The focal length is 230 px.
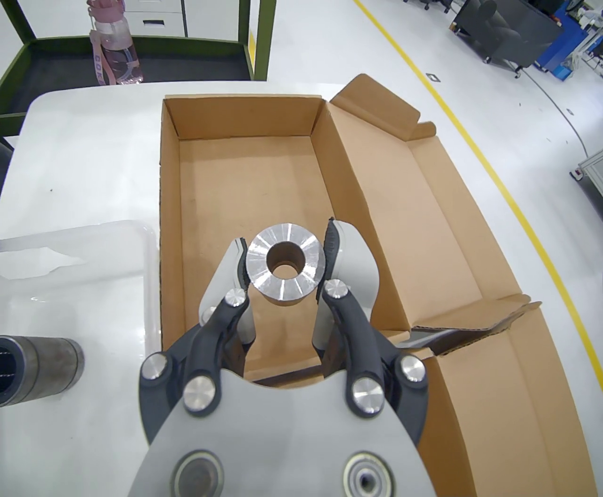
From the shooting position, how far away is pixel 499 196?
1359mm

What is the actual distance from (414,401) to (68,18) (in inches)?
98.27

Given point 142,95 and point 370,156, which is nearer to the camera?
point 370,156

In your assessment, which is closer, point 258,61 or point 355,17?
point 258,61

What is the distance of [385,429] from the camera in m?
0.051

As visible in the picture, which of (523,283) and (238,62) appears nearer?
(238,62)

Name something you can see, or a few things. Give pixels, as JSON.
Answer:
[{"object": "metal ring", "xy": [286, 268]}]

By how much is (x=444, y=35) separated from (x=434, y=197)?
11.176 ft

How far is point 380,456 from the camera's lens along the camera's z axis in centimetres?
4.6

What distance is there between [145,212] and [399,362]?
1.023 ft

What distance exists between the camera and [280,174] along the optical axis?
326mm

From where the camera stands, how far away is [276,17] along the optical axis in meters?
1.724

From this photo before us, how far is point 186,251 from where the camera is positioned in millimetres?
263

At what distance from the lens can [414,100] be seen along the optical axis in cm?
158.5

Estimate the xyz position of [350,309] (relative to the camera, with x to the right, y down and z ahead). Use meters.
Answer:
(0.020, 0.025, 0.081)

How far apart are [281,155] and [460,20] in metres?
3.765

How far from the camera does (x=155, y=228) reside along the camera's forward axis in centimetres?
27.3

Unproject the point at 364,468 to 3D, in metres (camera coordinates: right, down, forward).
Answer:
(0.015, 0.049, 0.045)
